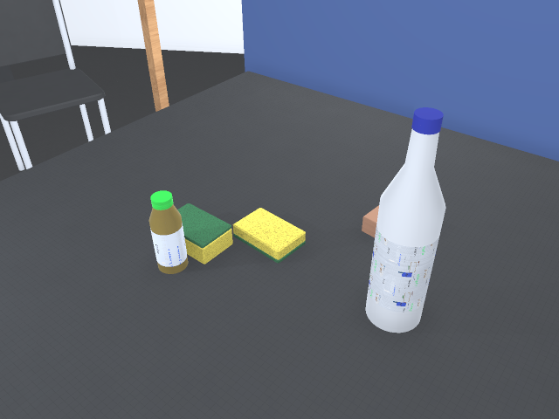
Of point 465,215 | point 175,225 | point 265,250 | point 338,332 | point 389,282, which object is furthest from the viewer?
point 465,215

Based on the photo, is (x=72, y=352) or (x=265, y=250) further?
(x=265, y=250)

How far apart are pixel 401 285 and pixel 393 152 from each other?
0.501m

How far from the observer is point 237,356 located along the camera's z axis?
2.125 feet

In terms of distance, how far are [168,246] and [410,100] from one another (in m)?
0.711

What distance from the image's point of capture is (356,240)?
0.834m

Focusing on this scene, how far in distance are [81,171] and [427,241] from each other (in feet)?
2.367

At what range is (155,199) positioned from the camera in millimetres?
710

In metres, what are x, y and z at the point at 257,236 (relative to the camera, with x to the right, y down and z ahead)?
(-0.035, 0.044, 0.803)

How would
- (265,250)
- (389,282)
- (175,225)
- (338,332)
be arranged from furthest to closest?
(265,250), (175,225), (338,332), (389,282)

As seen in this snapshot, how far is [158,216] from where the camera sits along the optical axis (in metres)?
0.716

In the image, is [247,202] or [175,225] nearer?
[175,225]

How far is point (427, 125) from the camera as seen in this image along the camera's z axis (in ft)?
1.715

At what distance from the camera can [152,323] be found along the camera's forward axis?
693 millimetres

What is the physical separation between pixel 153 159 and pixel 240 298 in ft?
1.475

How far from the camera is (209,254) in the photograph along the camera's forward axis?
786 mm

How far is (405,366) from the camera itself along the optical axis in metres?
0.634

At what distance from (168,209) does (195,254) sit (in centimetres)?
10.5

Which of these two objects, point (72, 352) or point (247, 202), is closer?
point (72, 352)

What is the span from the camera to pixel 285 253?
0.791 meters

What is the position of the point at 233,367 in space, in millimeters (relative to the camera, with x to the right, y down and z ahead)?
(-57, 199, 634)

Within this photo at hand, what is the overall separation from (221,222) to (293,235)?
4.65 inches

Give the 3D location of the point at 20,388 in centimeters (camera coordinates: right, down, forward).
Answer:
(-31.3, 21.7, 61.2)
